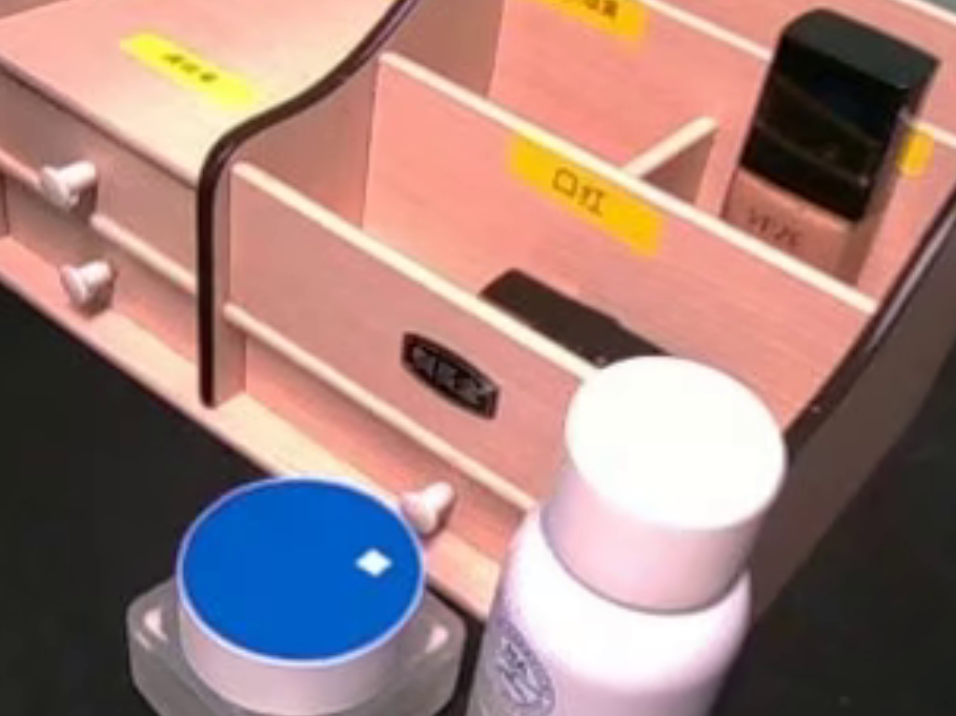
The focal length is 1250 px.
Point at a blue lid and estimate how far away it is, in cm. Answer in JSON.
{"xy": [304, 569], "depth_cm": 27.3}
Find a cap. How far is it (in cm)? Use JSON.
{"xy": [670, 481], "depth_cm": 18.6}
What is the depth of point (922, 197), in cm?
34.0
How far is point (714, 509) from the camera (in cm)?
18.4
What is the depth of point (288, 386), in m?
0.360
